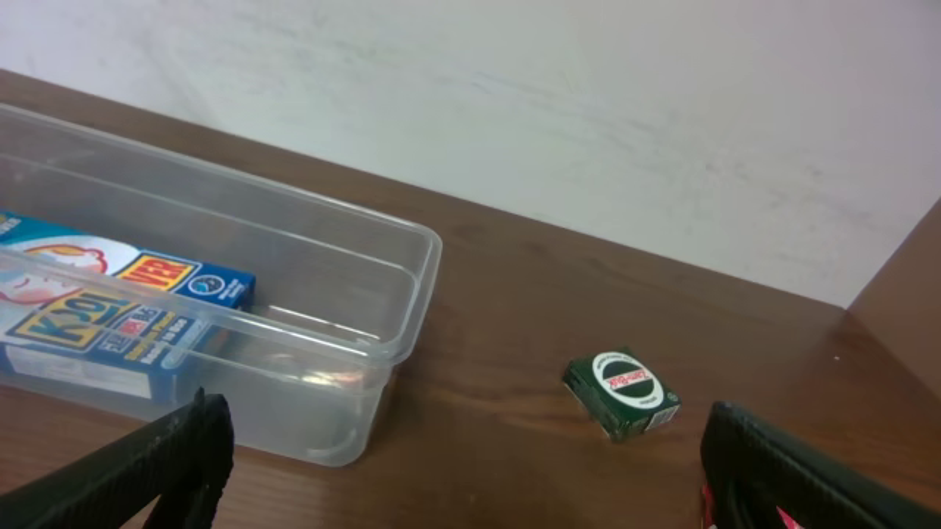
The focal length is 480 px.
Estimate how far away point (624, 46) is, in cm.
51.5
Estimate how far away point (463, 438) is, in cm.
30.2
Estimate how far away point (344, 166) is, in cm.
60.2
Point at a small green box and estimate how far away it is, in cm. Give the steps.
Position in the image: (628, 401)
Endpoints: (594, 358), (651, 426)
Size in pixels = √((651 - 594)² + (426 - 358)²) = 89 px
Physical size ≈ 6.1 cm
Distance from the camera = focal length × physical size / size in pixels = 480 × 6.1 / 89 = 32.9 cm
